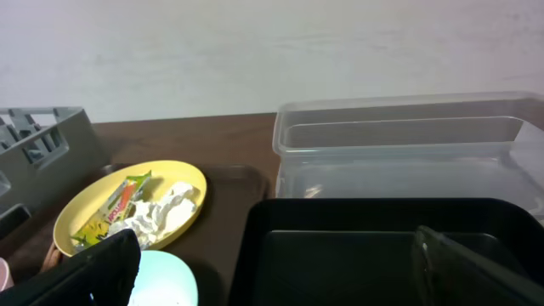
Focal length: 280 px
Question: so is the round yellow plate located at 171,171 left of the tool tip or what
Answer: yes

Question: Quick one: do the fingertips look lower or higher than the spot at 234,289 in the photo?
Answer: higher

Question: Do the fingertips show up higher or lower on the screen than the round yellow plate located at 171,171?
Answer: lower

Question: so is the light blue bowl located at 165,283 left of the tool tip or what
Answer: yes

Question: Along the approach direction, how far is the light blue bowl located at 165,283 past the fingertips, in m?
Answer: 0.108 m

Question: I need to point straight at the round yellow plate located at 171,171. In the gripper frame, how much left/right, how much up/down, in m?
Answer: 0.152 m left / 0.131 m down

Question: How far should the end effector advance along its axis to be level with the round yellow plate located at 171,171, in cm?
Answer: 29.8 cm

